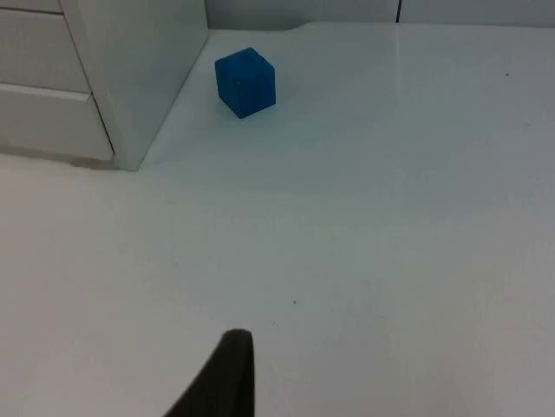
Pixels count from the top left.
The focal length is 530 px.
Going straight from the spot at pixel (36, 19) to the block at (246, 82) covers 21.5 cm.
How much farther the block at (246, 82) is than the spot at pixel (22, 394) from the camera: 16.9 cm.
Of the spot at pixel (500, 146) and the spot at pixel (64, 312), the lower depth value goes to the spot at pixel (64, 312).
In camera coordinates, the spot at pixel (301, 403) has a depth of 39.0 cm.
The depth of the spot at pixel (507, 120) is 57.4 cm.
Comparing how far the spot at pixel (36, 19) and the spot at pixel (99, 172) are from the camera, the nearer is the spot at pixel (36, 19).
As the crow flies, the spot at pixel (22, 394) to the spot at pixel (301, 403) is 21.2 cm.
